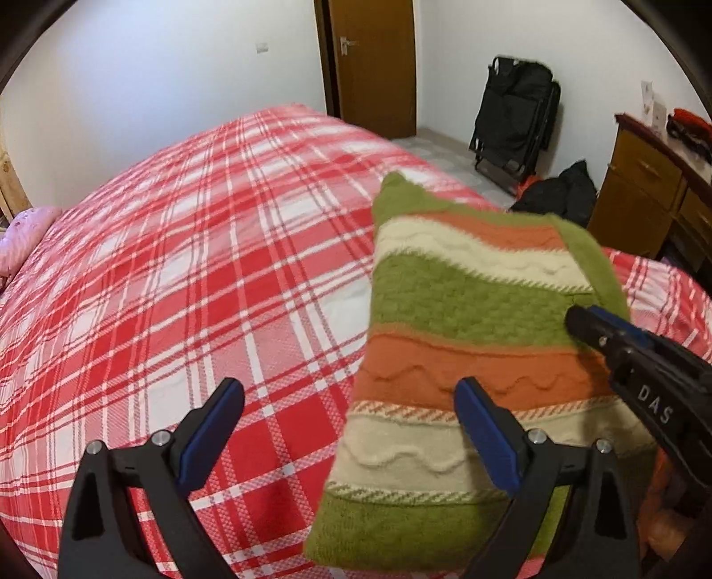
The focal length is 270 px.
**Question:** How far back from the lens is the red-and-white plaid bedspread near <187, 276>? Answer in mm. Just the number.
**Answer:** 237

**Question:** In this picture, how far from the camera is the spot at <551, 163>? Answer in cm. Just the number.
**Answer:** 106.3

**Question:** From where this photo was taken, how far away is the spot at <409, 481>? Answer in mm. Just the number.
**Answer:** 88

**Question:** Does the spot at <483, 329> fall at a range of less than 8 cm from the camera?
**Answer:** No

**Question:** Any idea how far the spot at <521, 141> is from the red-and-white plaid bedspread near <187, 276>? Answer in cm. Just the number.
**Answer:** 158.4

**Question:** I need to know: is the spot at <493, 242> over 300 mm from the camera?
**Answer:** No

